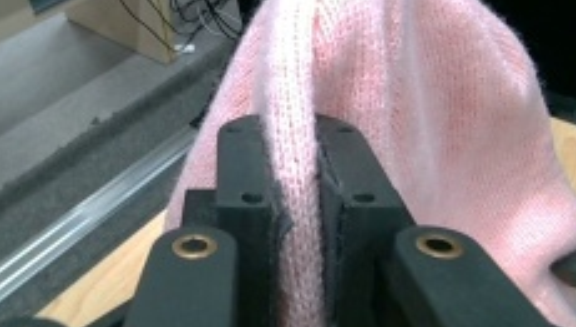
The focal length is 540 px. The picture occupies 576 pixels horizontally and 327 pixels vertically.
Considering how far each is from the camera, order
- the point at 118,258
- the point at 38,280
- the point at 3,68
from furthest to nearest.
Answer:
1. the point at 3,68
2. the point at 38,280
3. the point at 118,258

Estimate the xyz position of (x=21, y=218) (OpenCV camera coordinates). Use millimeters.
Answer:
(-634, 132, 1235)

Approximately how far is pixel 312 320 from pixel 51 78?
5.759ft

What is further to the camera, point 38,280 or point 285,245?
point 38,280

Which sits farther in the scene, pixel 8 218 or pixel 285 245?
pixel 8 218

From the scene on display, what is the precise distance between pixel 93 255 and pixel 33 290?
0.139 m

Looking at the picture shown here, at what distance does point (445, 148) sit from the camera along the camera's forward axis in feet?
0.551

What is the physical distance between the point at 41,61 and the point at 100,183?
0.666 metres

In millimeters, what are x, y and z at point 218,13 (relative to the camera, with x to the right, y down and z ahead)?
(-251, -535, 1892)

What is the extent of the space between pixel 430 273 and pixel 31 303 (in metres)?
1.183

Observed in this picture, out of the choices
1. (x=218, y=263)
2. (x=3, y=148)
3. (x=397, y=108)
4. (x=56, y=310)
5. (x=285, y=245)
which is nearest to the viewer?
(x=218, y=263)

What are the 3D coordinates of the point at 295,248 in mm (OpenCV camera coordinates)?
(1, 14, 89)

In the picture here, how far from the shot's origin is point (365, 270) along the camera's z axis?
8.3cm

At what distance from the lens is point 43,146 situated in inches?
55.62

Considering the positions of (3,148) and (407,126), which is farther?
(3,148)

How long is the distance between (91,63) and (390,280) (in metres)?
1.778

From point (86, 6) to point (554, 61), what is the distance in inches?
55.76

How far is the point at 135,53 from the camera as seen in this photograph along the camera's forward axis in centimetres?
173.8

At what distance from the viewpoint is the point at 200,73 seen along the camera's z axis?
1643mm

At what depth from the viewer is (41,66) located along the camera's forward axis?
1.690 metres

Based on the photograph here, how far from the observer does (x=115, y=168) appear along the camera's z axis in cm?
135.0

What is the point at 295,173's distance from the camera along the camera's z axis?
0.305ft

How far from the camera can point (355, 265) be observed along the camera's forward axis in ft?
0.271
